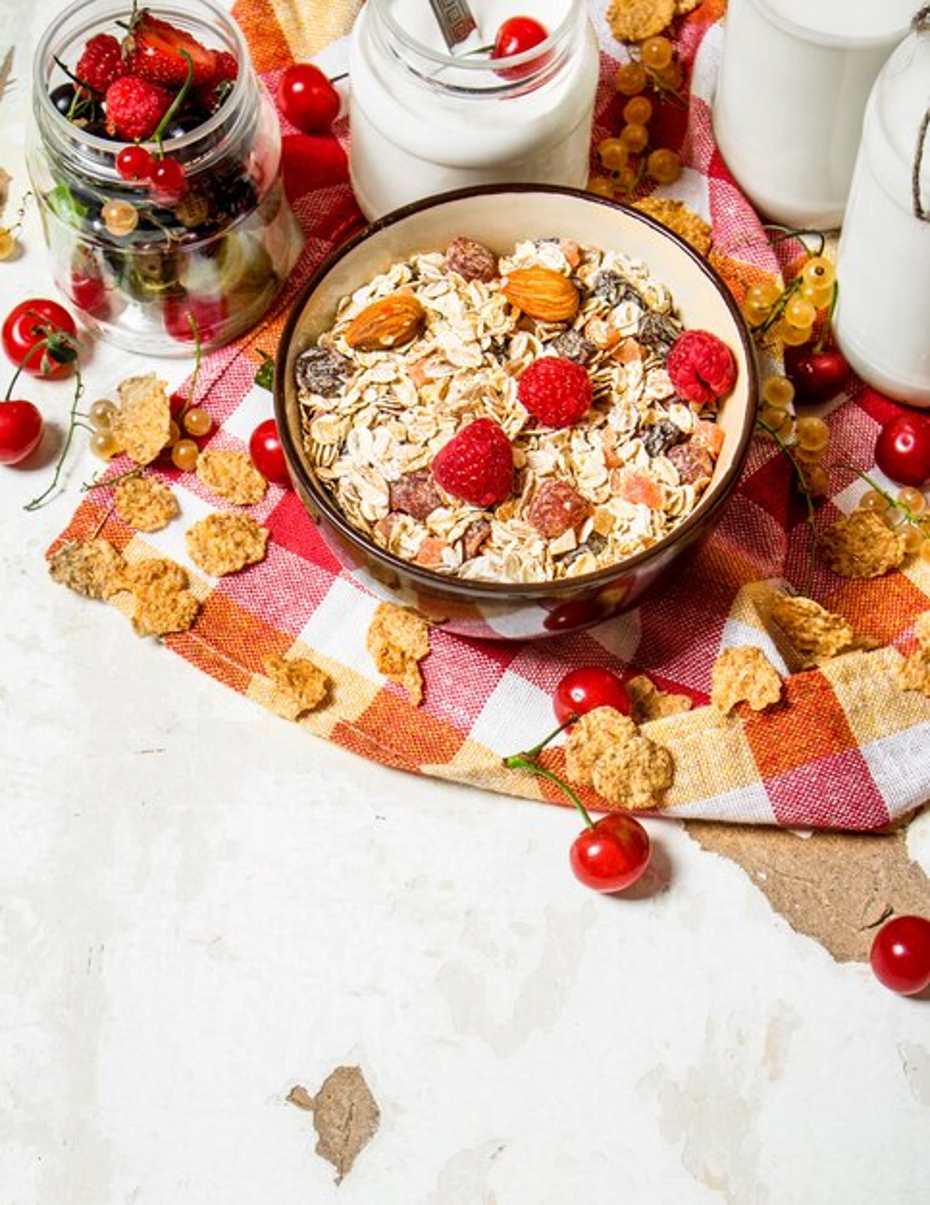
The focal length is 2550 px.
The distance from the camera to the red cherry at x=611, y=853 is 0.743 m.
The distance from the camera to the ceramic bowl at x=503, y=231 is 0.792 m.
The distance from the camera to the white bowl of muesli at x=515, y=405 is 0.765 m.
The distance from the camera to the fresh raspberry at x=476, y=464 is 0.738 m.
The distance from the camera to the whole almond at x=542, y=293 is 0.772 m.
